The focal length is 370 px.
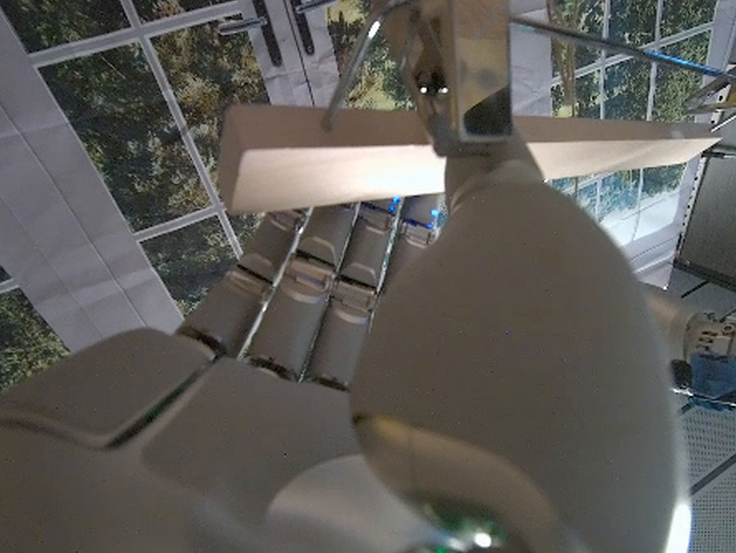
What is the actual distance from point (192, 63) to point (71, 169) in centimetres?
19.2

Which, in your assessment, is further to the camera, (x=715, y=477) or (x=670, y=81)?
(x=715, y=477)

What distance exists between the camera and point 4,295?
48.6 centimetres

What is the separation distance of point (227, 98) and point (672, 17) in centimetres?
82.8

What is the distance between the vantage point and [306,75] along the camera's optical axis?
51.4cm

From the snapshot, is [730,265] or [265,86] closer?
[265,86]

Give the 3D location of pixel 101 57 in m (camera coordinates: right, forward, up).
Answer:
(-0.304, 0.439, 0.231)

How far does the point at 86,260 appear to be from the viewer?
0.507 m

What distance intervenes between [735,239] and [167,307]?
7.596ft

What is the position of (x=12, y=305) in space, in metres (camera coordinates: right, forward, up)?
(-0.471, 0.494, -0.037)

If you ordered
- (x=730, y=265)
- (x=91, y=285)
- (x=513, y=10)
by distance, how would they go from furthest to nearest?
(x=730, y=265)
(x=513, y=10)
(x=91, y=285)

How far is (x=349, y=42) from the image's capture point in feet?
1.709

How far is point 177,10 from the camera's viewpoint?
445 mm

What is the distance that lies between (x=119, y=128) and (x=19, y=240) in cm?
18.4

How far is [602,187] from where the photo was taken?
2.633 feet

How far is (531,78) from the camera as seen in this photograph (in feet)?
2.143

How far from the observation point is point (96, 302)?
528mm

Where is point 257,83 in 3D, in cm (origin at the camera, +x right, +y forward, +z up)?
(-14.5, 49.7, 23.2)

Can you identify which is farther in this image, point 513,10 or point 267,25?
point 513,10

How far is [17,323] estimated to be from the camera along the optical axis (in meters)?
0.504

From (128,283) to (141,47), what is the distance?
11.12 inches

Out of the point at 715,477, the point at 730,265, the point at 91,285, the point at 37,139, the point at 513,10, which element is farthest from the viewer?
the point at 730,265

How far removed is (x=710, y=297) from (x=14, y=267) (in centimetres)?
243.1
